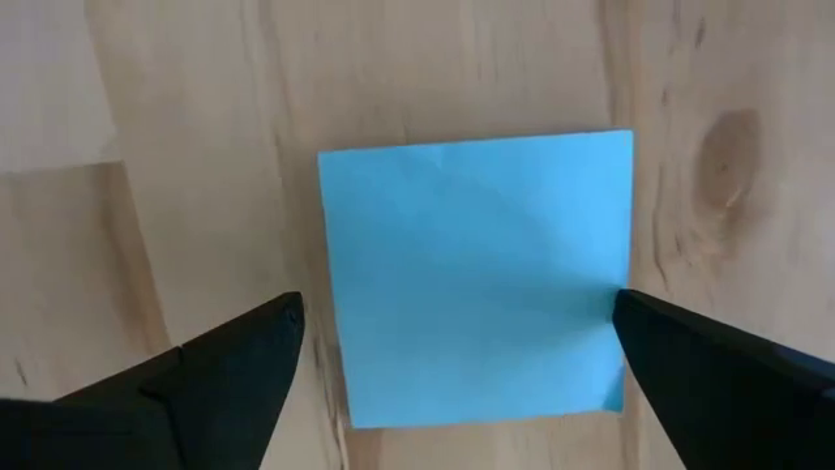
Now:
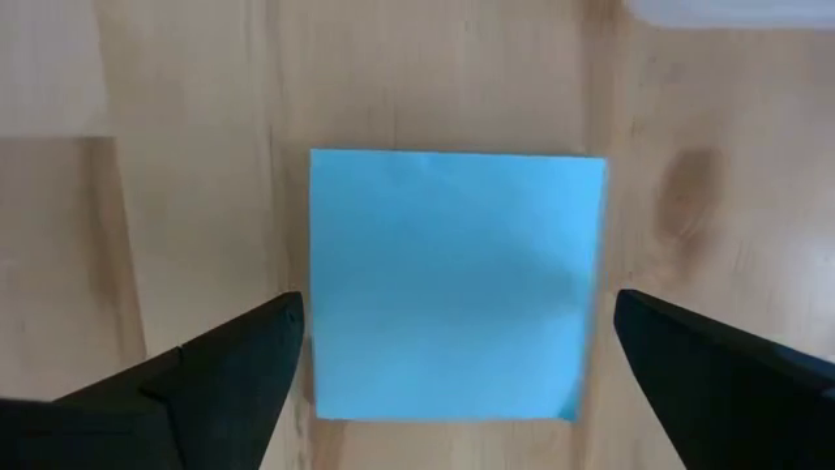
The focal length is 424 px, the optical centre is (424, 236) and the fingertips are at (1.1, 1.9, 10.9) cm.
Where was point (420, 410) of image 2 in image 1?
[459, 412]
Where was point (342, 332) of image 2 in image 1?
[367, 336]
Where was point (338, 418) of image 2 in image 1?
[374, 427]
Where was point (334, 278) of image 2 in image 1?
[357, 283]
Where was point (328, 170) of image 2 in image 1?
[338, 173]
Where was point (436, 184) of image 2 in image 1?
[450, 176]
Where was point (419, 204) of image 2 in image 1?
[438, 198]
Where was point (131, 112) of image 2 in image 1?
[137, 136]
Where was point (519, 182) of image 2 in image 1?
[539, 165]
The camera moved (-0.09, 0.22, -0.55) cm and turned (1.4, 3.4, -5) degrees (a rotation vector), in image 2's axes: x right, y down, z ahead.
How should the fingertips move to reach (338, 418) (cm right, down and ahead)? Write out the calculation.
Match in image 1: (374, 427)
Lens distortion: small
With the camera's turn undone = (374, 427) rotated by (-1.4, -3.4, 5) degrees = (330, 435)
Disparity in y = 435 − 418 = 17 px
Pixels from centre = 435 − 236 = 199 px
Depth = (focal length × move down − pixels from centre × move ahead) ÷ disparity = (424 × 0.22 − 199 × (-0.55)) ÷ 17 = (93.28 − (-109.45)) ÷ 17 = 202.73 ÷ 17 = 11.9 cm
Right of the camera = (x − centre x) × depth ÷ focal length = (338 − 424) × 11.9 ÷ 424 = -2.4 cm
Down from the camera = (y − centre y) × depth ÷ focal length = (418 − 236) × 11.9 ÷ 424 = 5.1 cm
Offset = (right, down, depth) − fingertips = (-2.4, 5.1, 11.9) − (1.1, 1.9, 10.9) = (-3.5, 3.2, 1.0) cm
Between the fingers? no
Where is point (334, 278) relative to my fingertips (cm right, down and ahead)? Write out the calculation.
Match in image 1: (357, 283)
Lens distortion: small
With the camera's turn undone = (357, 283) rotated by (-1.4, -3.4, 5) degrees = (326, 287)
Disparity in y = 287 − 278 = 9 px, too small to triangulate
Depth by eye ≈ 11.0 cm
Right of the camera = (x − centre x) × depth ÷ focal length = (334 − 424) × 11.0 ÷ 424 = -2.3 cm
Down from the camera = (y − centre y) × depth ÷ focal length = (278 − 236) × 11.0 ÷ 424 = 1.1 cm
Offset = (right, down, depth) − fingertips = (-2.3, 1.1, 11.0) − (1.1, 1.9, 10.9) = (-3.4, -0.8, 0.1) cm
Between the fingers? maybe
